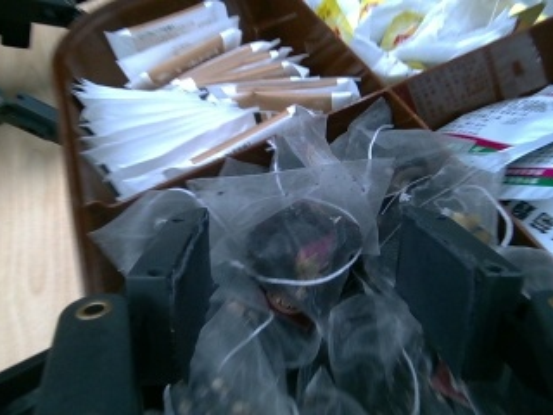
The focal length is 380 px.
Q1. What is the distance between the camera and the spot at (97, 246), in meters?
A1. ~0.124 m

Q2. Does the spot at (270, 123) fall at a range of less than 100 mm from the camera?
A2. No

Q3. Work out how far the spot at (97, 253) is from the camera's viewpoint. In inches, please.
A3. ~4.8 in

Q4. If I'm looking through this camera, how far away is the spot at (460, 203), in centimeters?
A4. ~11.8 cm

